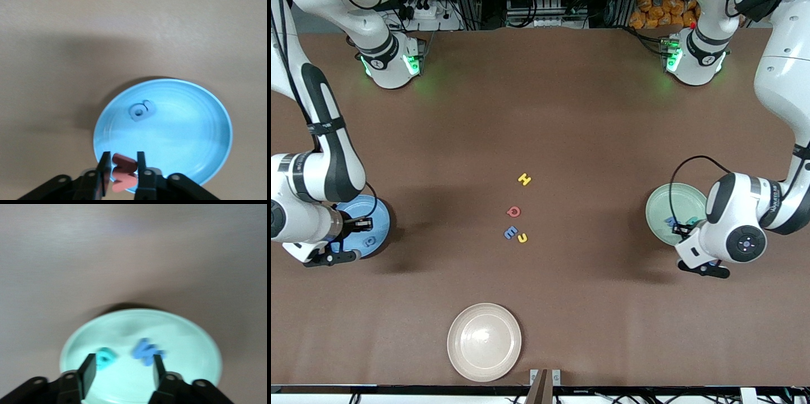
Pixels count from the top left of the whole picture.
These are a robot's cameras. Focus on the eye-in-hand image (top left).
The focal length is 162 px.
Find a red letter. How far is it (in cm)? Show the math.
Position in the image: (124, 172)
Opposite edges: (124, 156), (124, 190)
Span in pixels = 190 − 156 = 34 px
Real span ≈ 3.2 cm
Depth = focal length × real span ÷ span in pixels = 162 × 3.2 ÷ 34 = 15.2 cm
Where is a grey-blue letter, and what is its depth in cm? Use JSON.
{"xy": [141, 111], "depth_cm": 22.8}
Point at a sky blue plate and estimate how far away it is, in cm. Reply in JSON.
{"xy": [187, 125], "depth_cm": 24.0}
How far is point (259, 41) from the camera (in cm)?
20.4
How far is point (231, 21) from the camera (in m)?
0.197
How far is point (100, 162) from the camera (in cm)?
13.7
